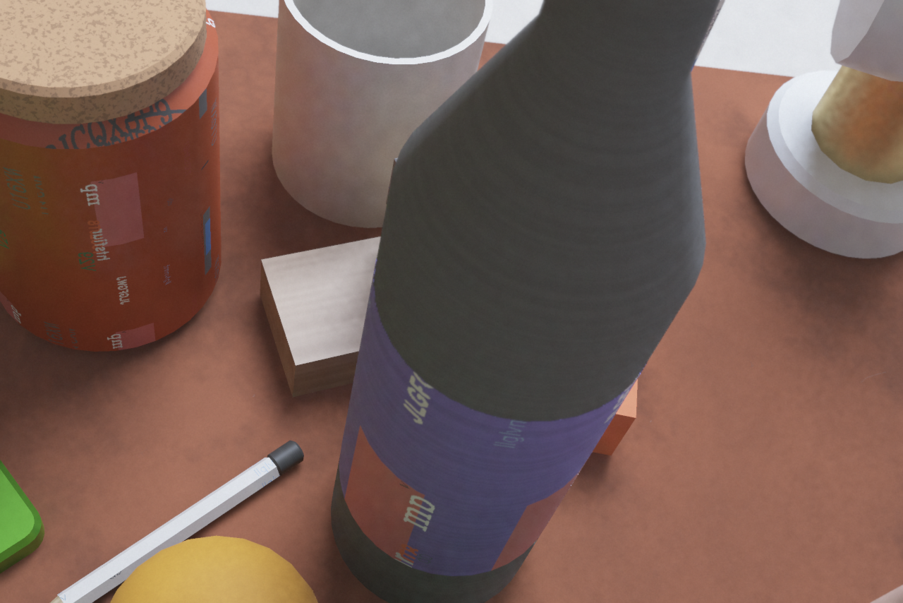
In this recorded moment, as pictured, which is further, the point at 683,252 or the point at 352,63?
the point at 352,63

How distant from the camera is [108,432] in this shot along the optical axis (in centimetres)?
40.8

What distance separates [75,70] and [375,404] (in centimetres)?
12.9

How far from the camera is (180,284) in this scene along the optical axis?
16.06 inches

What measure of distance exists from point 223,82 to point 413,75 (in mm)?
143

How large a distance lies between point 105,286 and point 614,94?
0.776 feet

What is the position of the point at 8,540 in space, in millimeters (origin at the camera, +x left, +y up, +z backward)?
(148, -80, -368)

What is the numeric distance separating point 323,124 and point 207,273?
7.4 centimetres

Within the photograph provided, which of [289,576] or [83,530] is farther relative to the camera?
[83,530]

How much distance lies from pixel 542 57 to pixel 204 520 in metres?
0.241

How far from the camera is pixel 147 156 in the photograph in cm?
33.9

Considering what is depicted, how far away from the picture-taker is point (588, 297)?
231 mm

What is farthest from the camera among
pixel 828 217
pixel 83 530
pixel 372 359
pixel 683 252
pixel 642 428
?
pixel 828 217

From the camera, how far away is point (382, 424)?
11.91 inches

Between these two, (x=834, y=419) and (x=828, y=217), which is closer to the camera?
(x=834, y=419)

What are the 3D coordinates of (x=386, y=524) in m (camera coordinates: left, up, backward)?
(0.020, -0.070, -0.342)

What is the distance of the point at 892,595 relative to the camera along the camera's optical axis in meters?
0.198

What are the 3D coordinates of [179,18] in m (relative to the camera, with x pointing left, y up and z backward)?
(0.082, 0.085, -0.332)

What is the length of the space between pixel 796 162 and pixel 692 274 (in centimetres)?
27.3

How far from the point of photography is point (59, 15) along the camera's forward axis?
325 mm

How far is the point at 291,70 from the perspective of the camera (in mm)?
425

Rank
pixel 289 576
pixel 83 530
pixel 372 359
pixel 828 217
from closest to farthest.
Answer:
pixel 372 359
pixel 289 576
pixel 83 530
pixel 828 217

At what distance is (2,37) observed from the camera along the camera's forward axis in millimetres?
317
